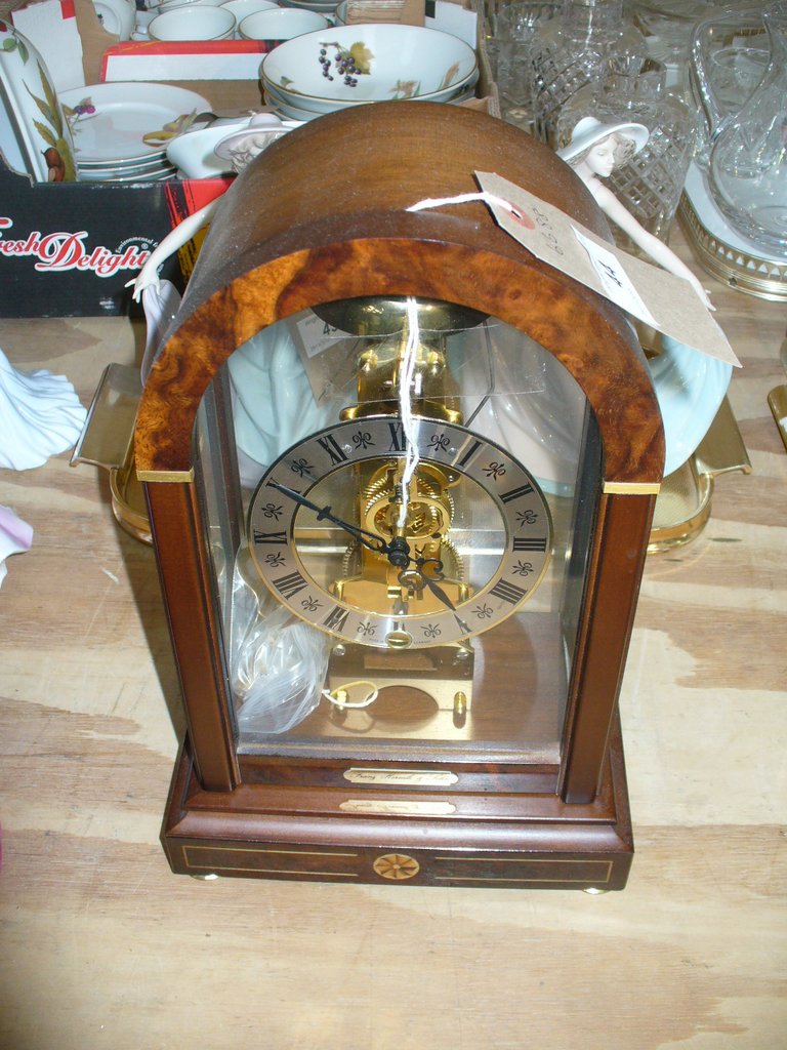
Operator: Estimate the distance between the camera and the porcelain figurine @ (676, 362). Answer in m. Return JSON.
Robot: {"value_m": 0.794}
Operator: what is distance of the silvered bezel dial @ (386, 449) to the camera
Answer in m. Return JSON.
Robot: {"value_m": 0.591}
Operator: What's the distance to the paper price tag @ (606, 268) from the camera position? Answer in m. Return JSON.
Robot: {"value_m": 0.528}
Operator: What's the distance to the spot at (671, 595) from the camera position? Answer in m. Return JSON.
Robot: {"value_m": 0.816}
